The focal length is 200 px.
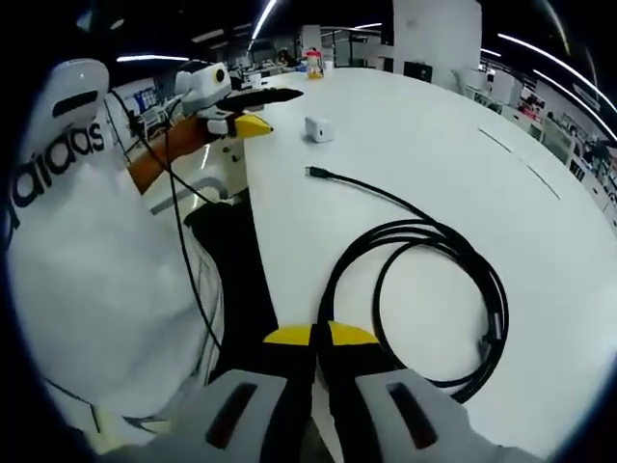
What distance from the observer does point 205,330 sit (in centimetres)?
20.8

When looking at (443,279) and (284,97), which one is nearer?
(443,279)

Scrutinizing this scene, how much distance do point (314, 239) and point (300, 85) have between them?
35.13 inches

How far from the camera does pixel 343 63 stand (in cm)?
493.7

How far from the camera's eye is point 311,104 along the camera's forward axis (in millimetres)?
467

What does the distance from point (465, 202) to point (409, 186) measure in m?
0.07

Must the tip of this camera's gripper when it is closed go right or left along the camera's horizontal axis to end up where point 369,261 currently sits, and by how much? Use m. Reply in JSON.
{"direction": "right", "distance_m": 0.029}

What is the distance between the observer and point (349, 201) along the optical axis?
0.21m

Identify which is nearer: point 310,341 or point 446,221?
point 310,341

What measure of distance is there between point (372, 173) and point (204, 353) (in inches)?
12.48

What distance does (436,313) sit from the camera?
12.6 centimetres

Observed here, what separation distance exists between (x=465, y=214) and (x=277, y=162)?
0.25 m

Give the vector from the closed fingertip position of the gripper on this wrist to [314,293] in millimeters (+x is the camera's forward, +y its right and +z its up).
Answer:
(19, -15, 12)

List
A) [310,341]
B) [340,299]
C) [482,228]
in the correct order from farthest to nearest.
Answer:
[482,228], [340,299], [310,341]

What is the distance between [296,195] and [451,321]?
19.4cm

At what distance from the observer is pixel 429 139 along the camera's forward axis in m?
0.30

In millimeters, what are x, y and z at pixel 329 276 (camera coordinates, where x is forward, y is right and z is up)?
(155, 7, -32)

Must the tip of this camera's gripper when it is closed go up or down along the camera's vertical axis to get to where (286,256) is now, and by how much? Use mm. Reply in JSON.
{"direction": "up", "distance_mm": 38}

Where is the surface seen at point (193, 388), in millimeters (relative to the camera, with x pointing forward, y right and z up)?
(165, -163, -196)

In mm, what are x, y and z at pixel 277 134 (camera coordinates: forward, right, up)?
(339, -80, 187)

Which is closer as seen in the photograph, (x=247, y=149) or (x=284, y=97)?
(x=284, y=97)

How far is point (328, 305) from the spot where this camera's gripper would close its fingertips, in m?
0.01

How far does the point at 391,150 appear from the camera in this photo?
27.3 centimetres

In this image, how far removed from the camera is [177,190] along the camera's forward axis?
0.40 m

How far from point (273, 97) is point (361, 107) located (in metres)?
0.26

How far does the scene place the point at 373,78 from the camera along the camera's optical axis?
0.86 meters

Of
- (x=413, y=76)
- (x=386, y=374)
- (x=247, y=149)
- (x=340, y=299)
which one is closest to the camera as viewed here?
(x=386, y=374)
